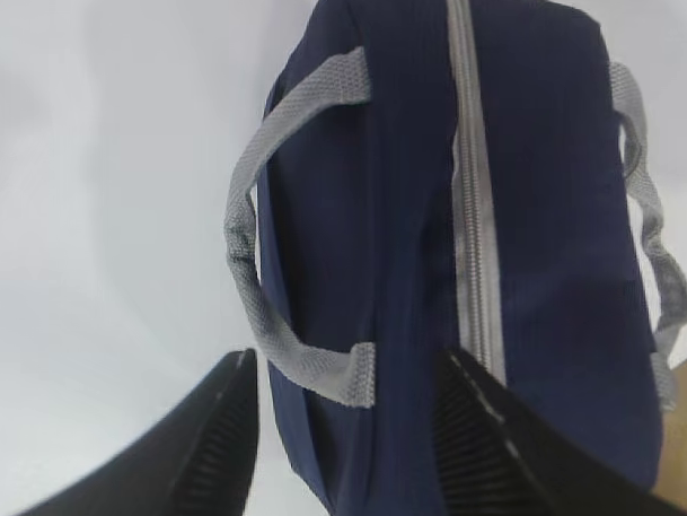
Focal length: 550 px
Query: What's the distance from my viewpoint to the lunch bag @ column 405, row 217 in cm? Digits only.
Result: 13.2
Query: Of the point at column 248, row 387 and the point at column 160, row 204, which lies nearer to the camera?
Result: point at column 248, row 387
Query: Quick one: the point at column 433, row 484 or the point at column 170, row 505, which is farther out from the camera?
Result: point at column 433, row 484
